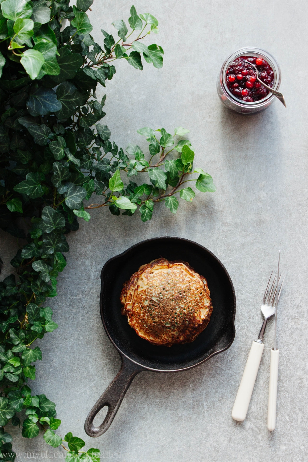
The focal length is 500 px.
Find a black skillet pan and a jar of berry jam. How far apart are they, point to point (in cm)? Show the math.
Black skillet pan: at (140, 346), depth ~ 63.3 cm
Jar of berry jam: at (246, 81), depth ~ 59.9 cm
Difference across the image ~ 34.9 cm
Depth difference = 63.3 - 59.9 = 3.4 cm
Straight-line distance = sqrt(difference across the image**2 + depth difference**2) = sqrt(34.9**2 + 3.4**2) = 35.1 cm
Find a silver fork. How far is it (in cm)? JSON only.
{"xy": [255, 353], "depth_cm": 62.3}
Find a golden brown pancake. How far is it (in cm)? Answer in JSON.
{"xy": [167, 302], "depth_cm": 59.2}
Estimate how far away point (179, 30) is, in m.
0.637
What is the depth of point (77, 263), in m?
0.641
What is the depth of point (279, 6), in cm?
63.9
